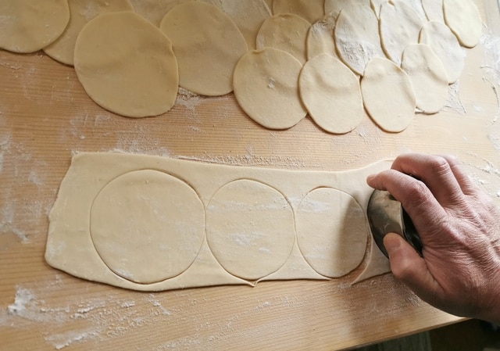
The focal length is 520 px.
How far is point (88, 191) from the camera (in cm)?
40.2
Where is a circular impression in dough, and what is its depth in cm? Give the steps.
Location: (147, 226)
Opposite edges: (91, 213), (202, 238)
Size in the image = √((202 − 91)² + (238 − 213)²) = 114 px
Actual size ≈ 9.0 cm
Distance from the camera = focal length × actual size / size in the image = 520 × 9.0 / 114 = 41.1 cm
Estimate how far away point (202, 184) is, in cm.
43.2
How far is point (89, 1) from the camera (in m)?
0.441
